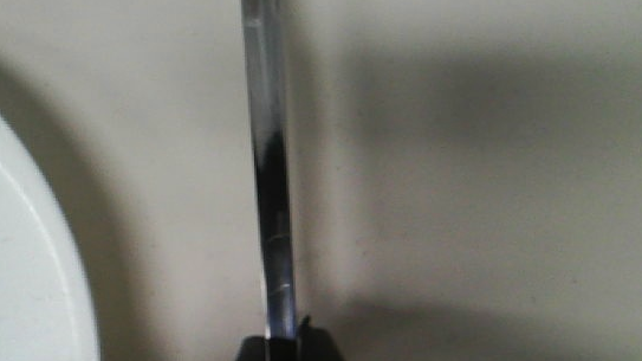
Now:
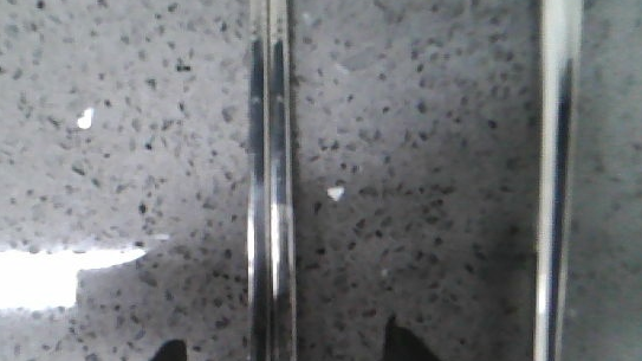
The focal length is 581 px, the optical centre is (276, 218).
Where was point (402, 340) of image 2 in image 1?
on the gripper
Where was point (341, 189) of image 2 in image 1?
out of view
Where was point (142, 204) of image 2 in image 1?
out of view
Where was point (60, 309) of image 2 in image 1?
out of view
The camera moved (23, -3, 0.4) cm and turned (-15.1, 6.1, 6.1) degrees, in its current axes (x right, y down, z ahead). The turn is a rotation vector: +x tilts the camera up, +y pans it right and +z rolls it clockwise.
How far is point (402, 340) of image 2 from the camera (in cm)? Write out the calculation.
Match in image 1: it moves with the camera, so can't triangulate
Estimated depth ≈ 10.9 cm
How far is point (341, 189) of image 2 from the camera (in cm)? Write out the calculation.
Match in image 1: out of view, so can't triangulate
Estimated depth ≈ 13.3 cm
